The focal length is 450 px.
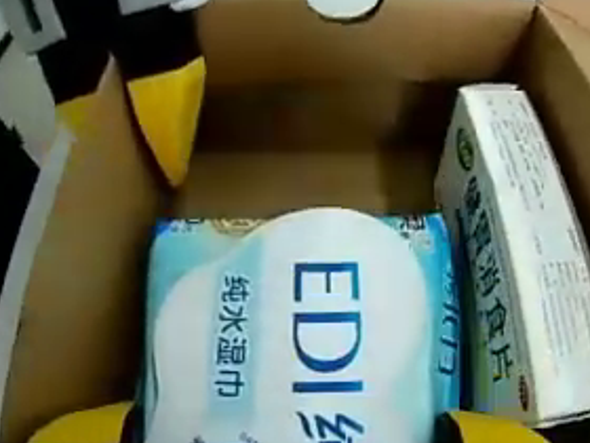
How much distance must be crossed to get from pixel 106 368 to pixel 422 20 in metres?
0.16

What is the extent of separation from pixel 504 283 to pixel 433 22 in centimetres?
9.7

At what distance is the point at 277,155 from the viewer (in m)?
0.21

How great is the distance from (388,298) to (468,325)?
50 mm

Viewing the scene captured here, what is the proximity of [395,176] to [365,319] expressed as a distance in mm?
111

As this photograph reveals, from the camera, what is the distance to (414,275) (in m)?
0.12

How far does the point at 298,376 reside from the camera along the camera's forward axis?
105 mm

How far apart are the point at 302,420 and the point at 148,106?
0.11 metres

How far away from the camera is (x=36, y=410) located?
3.37 inches

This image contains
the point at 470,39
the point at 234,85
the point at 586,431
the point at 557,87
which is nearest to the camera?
the point at 586,431

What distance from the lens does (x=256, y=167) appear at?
0.21 meters

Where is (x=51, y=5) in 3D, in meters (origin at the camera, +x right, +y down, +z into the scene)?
(-0.082, -0.074, 0.121)

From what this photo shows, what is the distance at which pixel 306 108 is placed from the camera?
0.19 m

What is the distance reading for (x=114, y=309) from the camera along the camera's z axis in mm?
131

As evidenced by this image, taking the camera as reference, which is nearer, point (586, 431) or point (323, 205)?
point (586, 431)

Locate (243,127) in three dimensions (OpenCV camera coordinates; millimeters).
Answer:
(-23, -42, 196)

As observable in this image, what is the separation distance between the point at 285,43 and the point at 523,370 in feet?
0.44

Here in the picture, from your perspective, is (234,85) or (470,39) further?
(234,85)

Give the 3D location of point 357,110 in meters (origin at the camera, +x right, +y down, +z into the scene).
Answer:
(0.027, -0.048, 0.187)

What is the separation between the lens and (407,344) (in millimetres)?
109

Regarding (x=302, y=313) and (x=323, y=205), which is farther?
(x=323, y=205)

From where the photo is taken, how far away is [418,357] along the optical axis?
0.356ft

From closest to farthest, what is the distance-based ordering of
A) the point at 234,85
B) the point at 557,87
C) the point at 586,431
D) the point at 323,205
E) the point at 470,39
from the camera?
1. the point at 586,431
2. the point at 557,87
3. the point at 470,39
4. the point at 234,85
5. the point at 323,205
